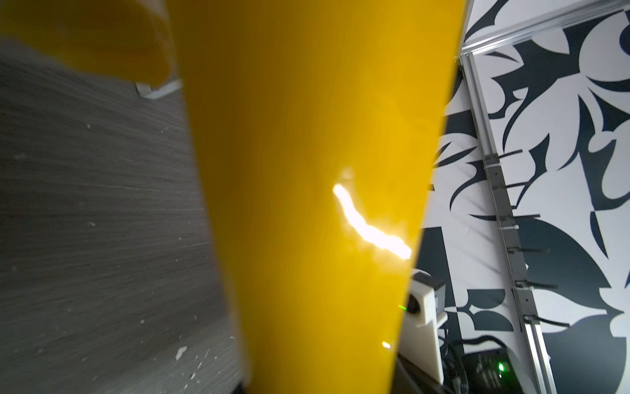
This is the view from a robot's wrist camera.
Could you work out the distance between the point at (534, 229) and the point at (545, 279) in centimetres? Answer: 11.5 cm.
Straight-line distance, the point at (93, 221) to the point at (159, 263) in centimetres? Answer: 6.0 cm.
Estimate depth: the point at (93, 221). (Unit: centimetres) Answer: 16.3 cm.
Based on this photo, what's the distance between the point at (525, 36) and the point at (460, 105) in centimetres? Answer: 23.1 cm.
